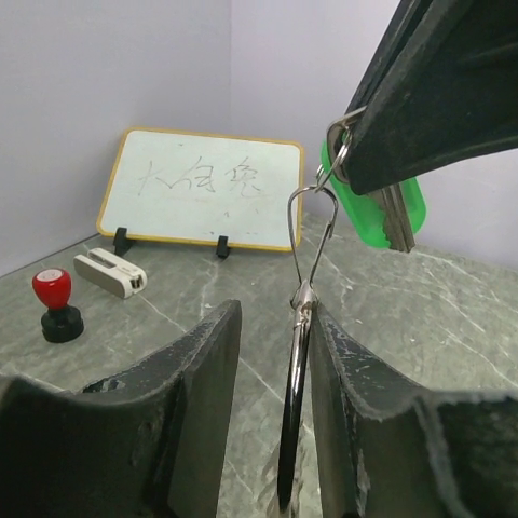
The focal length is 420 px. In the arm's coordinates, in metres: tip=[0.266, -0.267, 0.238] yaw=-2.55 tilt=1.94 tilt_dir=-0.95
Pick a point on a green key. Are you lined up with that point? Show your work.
Green key: pixel (362, 221)
Where the gripper would land, going straight down: below the image
Offset right in the image ≈ 0.018 m
Offset up in the image ≈ -0.006 m, after correcting for the viewing angle (in raw pixels, the point is above the landing spot)
Image right, in the arm's axes = (cos(yaw), sin(yaw)) = (cos(-2.55), sin(-2.55)) = (-0.830, -0.558)
Image up, in the arm's axes = (-sin(yaw), cos(yaw)) = (0.558, -0.830)
Move = offset right × image right + offset up × image up = 0.018 × (-0.830, -0.558) + (-0.006) × (0.558, -0.830) = (-0.018, -0.005) m
New position = tip + move = (0.266, -0.267) + (-0.018, -0.005) = (0.248, -0.272) m
Distance to move = √((-0.018)² + (-0.005)²) = 0.019 m
Lined up (within 0.02 m)? 0.019 < 0.02, so yes
